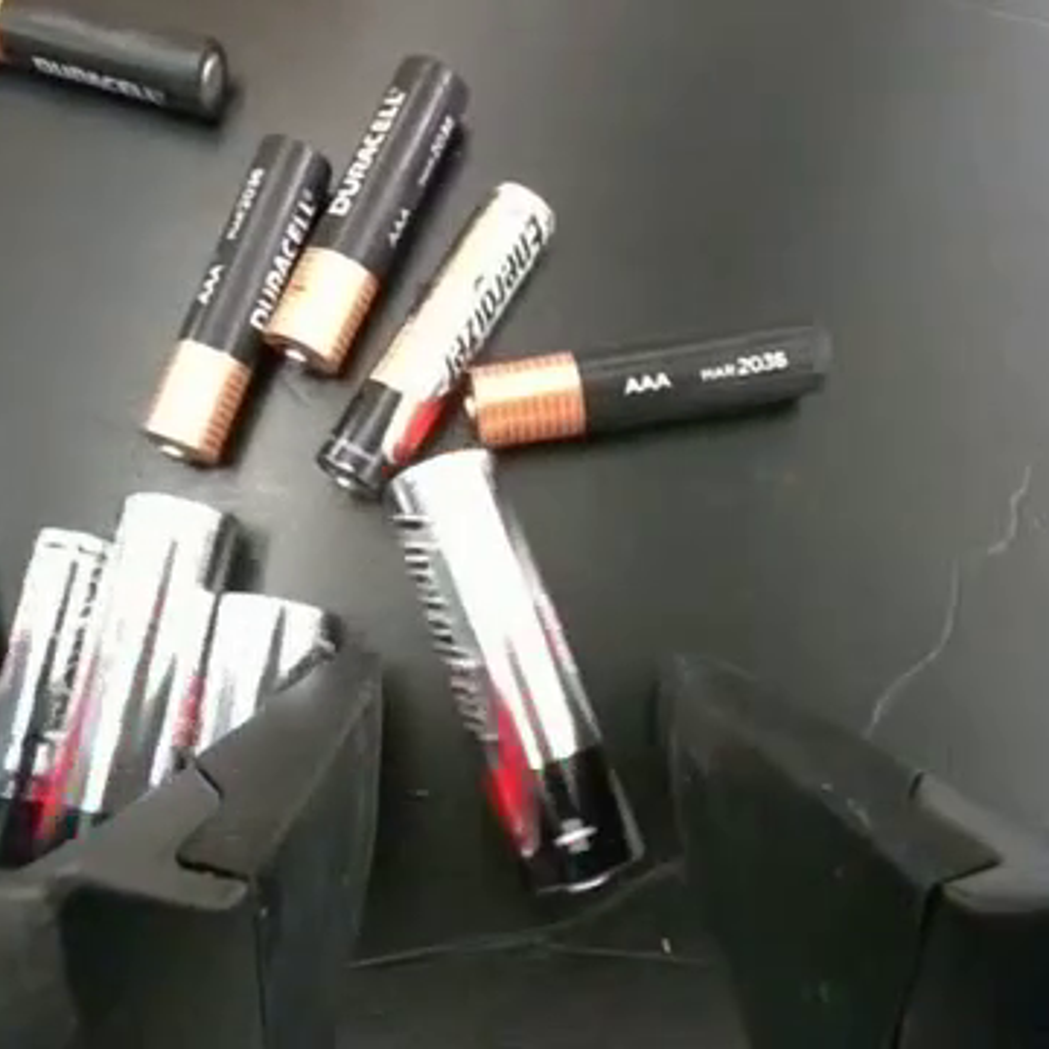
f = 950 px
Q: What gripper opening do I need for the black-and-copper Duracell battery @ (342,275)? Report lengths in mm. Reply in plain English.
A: I'd say 10 mm.
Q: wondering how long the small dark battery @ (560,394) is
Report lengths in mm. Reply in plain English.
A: It comes to about 44 mm.
